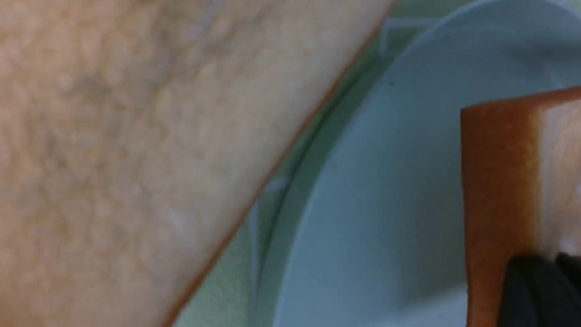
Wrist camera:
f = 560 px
At which pixel can you see a plate, and how far away, in mm? Write "None" for anything that's not in the picture. -> [402, 191], 179 mm
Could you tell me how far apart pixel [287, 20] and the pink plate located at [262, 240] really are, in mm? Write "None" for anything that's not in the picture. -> None
need distance pixel [57, 304] to pixel [503, 62]
[mm] -> 176 mm
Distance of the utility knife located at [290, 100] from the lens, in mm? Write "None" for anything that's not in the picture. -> None
